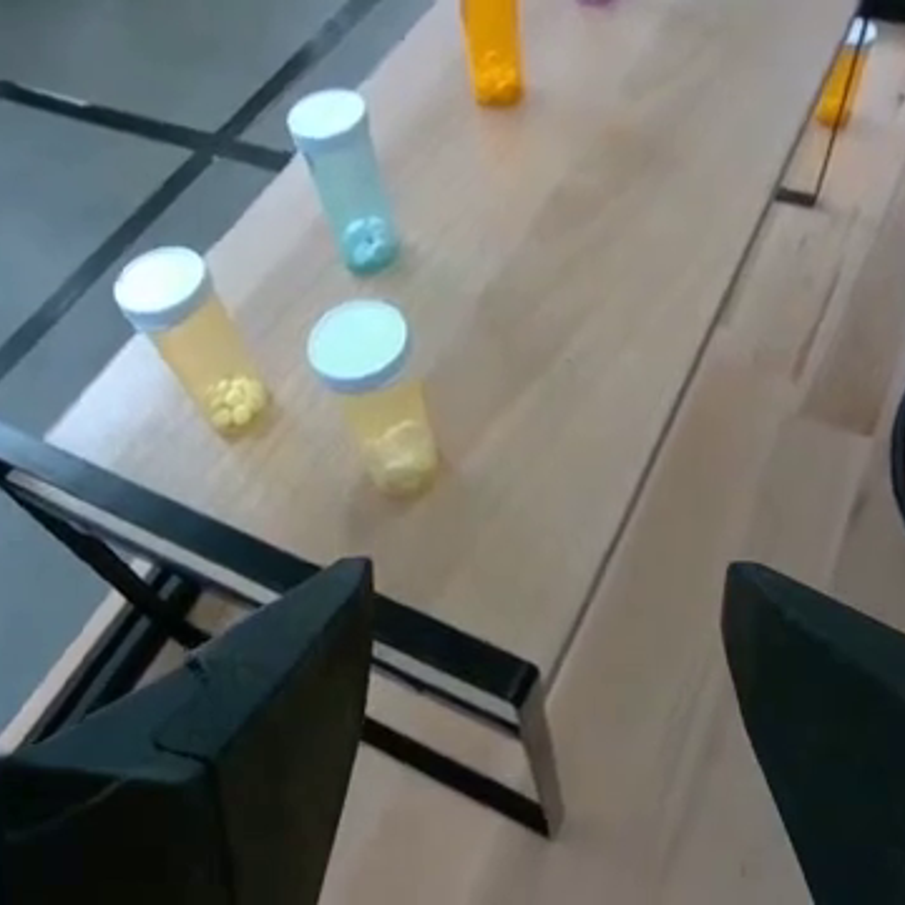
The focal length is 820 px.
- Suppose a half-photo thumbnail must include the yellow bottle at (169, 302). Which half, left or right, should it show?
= left
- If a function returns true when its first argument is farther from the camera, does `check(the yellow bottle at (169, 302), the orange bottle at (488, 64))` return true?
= no
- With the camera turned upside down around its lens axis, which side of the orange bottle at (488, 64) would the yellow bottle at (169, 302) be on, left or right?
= right
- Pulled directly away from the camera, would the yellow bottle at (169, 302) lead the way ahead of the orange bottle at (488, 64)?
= no
